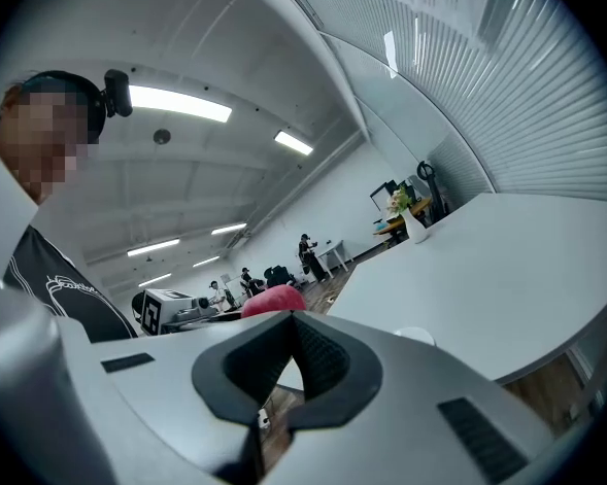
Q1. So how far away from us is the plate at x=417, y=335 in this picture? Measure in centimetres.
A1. 28.5 cm

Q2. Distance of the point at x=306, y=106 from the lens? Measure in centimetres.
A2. 280.5 cm

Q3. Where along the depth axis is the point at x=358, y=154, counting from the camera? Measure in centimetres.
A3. 398.7 cm

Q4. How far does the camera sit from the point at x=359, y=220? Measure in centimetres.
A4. 441.5 cm

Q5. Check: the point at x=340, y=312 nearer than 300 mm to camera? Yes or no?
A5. no

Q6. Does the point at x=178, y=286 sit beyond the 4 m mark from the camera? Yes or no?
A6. yes

